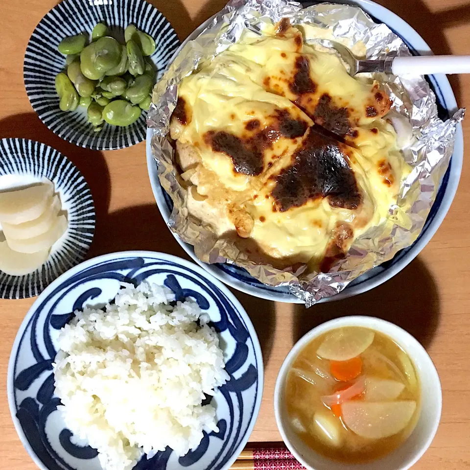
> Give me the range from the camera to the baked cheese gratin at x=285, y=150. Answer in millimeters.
Roughly 454 mm.
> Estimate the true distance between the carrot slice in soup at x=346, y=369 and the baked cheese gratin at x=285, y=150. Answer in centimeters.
They're about 16.1 cm apart.
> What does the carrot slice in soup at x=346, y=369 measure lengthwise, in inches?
Maybe 0.9 in.
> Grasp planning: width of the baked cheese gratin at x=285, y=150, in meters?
Something like 0.148 m.
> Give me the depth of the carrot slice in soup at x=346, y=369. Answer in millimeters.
The depth is 496 mm.
